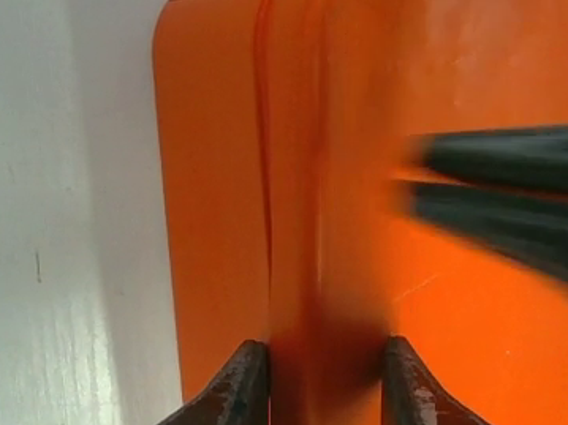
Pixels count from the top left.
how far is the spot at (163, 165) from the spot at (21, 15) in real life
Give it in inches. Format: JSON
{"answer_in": 1.7}
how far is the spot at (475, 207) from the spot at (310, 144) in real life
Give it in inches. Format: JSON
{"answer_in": 1.5}
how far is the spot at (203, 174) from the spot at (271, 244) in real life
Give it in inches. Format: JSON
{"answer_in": 1.2}
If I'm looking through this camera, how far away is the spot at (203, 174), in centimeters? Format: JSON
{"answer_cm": 15.2}
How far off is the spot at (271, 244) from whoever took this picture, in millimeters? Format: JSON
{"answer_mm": 129}
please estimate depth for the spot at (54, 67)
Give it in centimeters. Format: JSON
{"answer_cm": 15.7}
